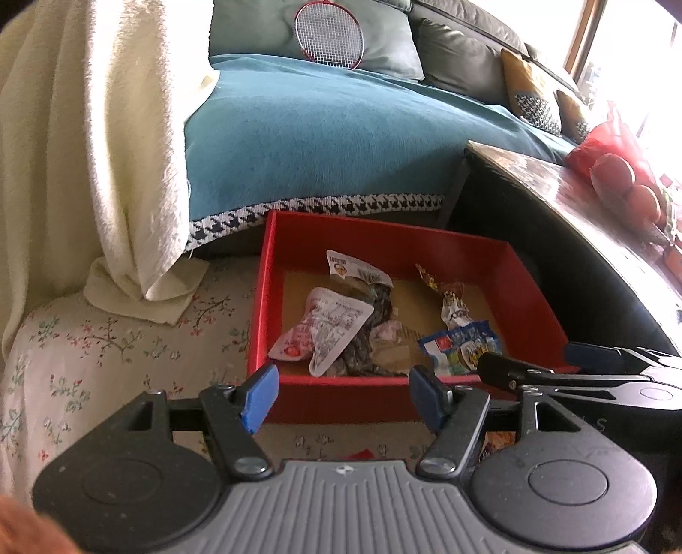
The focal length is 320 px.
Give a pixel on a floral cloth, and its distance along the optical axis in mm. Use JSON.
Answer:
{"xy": [105, 354], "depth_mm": 220}

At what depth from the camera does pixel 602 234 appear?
0.996ft

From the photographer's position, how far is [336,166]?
0.315 m

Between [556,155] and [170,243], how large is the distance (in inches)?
31.51

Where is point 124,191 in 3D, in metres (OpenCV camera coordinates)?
(-0.172, -0.071, 0.206)

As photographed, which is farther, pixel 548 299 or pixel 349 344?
pixel 548 299

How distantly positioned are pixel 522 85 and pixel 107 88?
4.570ft

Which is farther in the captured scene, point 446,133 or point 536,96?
point 536,96

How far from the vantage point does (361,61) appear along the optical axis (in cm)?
74.4

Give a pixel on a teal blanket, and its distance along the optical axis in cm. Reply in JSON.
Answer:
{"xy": [320, 140], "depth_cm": 29.8}

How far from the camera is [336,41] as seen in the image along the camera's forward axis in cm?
67.4

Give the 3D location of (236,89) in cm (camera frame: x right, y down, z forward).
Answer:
(-13.0, -23.7, 33.7)

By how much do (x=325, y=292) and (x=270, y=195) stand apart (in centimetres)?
10.8

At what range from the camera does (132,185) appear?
0.681 ft

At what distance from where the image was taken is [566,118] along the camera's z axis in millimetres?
1199

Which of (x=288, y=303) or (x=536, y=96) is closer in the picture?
(x=288, y=303)

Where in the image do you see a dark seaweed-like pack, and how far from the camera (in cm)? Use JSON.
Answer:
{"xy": [366, 337], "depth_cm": 28.2}

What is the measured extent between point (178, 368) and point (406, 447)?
19.8 cm

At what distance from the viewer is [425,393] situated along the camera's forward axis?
0.380 feet

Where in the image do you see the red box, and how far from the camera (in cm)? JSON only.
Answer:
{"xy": [530, 299], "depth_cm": 30.7}

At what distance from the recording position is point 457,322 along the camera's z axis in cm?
30.6
